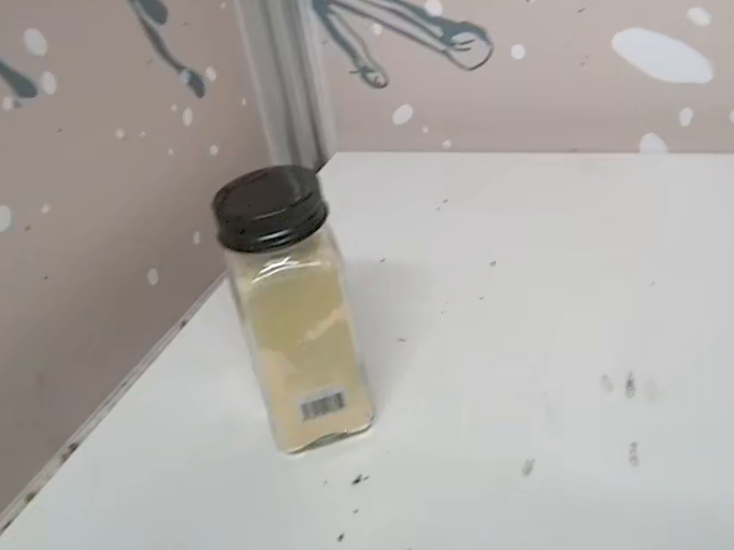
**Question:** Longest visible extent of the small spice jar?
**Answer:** 108 millimetres.

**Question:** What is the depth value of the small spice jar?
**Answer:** 266 millimetres.

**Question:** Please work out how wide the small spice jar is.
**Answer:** 40 millimetres.

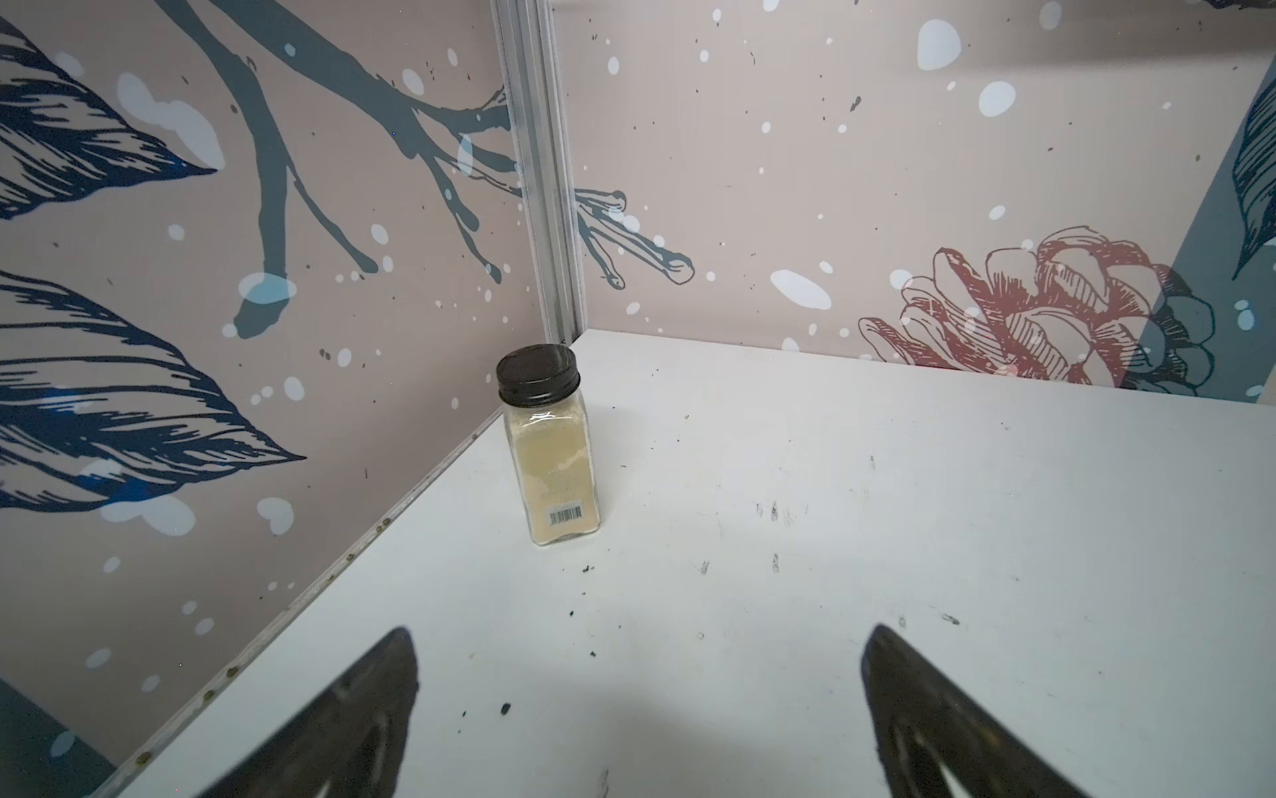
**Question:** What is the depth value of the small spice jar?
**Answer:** 227 millimetres.

